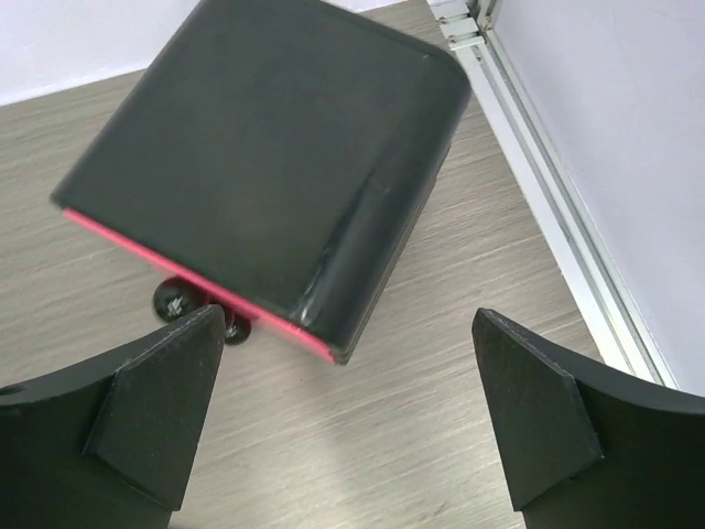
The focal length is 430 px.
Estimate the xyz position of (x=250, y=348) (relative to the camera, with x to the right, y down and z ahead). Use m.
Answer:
(-0.094, 0.077, 0.392)

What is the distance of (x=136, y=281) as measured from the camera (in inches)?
15.96

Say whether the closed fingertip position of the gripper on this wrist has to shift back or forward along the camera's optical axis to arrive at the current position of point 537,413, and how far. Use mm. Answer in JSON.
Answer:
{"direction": "back", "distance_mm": 54}

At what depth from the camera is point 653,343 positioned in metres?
0.421

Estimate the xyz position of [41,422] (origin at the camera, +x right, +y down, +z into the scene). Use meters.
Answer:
(-0.046, 0.023, 0.063)

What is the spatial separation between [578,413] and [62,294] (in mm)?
449

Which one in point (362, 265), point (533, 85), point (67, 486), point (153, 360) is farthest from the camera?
point (533, 85)

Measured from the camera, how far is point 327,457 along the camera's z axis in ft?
1.207

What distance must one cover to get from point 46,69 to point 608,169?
57.3cm

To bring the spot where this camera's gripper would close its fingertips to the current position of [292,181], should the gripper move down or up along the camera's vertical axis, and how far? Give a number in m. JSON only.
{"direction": "up", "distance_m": 0.064}

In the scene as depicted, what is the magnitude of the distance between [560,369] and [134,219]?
0.725 feet

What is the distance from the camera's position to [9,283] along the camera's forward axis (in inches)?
15.76

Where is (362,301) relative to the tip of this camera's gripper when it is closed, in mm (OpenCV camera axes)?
(7, 2, 79)

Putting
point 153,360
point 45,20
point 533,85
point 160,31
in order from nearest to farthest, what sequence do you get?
point 153,360, point 45,20, point 160,31, point 533,85

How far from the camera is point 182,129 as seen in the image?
250 mm

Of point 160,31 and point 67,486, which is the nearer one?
point 67,486

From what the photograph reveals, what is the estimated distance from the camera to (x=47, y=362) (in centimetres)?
38.2

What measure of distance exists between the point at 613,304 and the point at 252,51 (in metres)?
0.400

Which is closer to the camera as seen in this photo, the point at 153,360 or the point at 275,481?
the point at 153,360

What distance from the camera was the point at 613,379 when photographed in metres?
0.084

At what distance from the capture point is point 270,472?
0.363 metres

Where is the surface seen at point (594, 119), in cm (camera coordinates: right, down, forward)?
(23.7, -14.3, 42.2)

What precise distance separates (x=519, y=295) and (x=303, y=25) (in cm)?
29.9

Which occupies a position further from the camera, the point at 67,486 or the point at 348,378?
the point at 348,378

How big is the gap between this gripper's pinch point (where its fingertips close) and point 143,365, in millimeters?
71

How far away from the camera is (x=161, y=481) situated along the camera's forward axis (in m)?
0.103

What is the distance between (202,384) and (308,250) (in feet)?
0.361
